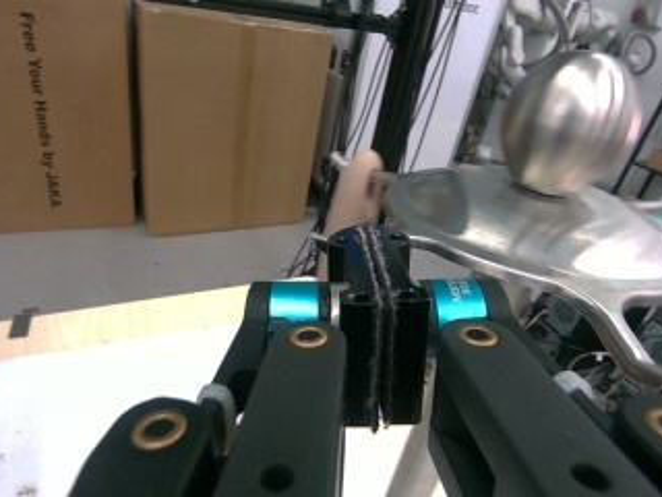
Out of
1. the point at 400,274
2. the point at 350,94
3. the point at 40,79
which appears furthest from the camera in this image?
the point at 40,79

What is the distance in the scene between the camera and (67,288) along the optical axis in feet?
5.065

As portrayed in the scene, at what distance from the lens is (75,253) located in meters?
1.719

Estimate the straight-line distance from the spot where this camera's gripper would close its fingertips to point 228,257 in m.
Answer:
1.821

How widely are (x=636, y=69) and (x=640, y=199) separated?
793mm

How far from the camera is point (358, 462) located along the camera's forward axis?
48.6 centimetres

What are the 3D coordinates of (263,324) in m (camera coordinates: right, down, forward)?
(-0.013, 0.015, 0.087)

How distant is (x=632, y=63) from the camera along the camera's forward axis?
273.5cm

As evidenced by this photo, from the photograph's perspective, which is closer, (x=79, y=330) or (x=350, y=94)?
(x=79, y=330)

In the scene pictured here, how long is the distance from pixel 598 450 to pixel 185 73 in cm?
180.0

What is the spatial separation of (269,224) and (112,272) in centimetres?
74.5

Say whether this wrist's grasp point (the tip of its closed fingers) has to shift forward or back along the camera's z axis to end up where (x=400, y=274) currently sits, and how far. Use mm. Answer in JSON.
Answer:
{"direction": "back", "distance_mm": 22}

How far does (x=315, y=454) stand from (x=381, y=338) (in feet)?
0.124

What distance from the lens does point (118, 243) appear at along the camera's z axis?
1822mm

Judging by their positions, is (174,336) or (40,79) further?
(40,79)

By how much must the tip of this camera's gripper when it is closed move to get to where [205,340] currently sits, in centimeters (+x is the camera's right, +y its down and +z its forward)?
(-17.3, 11.6, 48.1)

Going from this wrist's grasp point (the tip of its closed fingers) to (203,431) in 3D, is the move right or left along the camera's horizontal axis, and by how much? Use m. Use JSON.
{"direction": "left", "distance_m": 0.021}

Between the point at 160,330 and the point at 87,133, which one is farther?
the point at 87,133

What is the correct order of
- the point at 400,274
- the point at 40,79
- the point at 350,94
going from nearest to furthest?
the point at 400,274, the point at 350,94, the point at 40,79

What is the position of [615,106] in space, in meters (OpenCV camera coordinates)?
(0.069, -0.034, 0.110)

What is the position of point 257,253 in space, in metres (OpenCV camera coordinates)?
(-0.321, 0.023, 1.951)

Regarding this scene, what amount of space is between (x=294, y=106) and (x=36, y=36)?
93.7 centimetres

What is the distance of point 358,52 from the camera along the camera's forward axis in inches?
47.91

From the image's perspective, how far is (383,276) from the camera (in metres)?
0.091

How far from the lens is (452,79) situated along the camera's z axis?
86.66 inches

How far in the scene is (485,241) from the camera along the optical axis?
10.4 centimetres

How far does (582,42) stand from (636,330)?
187.6 centimetres
